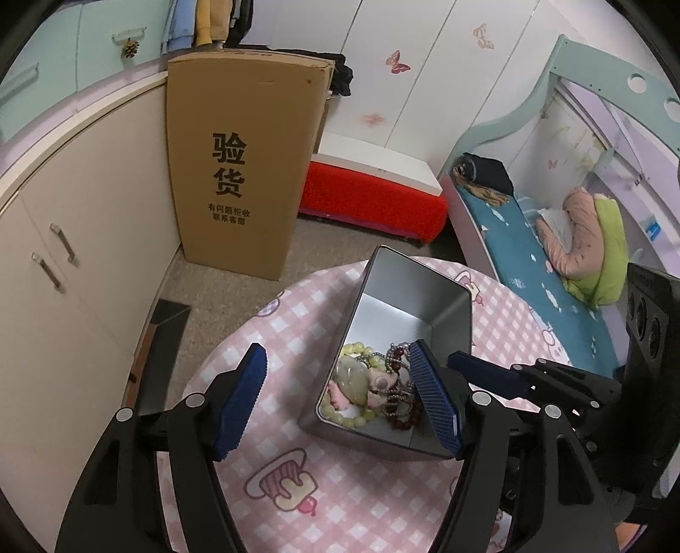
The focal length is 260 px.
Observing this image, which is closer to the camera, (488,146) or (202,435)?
(202,435)

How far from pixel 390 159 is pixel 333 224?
459 millimetres

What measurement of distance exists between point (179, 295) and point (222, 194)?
0.454 metres

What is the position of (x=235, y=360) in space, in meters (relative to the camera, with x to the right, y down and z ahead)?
(-0.078, 0.060, 0.189)

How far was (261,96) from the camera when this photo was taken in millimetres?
506

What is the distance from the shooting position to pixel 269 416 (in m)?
0.171

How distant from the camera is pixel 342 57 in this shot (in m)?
0.743

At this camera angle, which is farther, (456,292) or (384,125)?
(384,125)

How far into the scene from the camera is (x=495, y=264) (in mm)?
915

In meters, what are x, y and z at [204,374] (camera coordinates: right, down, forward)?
(-0.101, 0.070, 0.175)

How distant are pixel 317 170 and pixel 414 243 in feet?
2.352

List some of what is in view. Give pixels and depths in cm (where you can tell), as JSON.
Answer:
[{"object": "pale jade-like pendant", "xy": [351, 381], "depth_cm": 19.4}, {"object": "pale green bead bracelet", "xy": [361, 419]}, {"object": "dark red bead strand", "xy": [398, 354]}]

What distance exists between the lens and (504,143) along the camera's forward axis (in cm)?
116.7

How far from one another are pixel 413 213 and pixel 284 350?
1203 millimetres

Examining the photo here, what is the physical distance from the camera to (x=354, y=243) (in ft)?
4.406

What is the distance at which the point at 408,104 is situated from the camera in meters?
1.095

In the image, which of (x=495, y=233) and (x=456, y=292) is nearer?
(x=456, y=292)

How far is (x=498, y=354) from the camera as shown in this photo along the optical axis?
0.859 ft
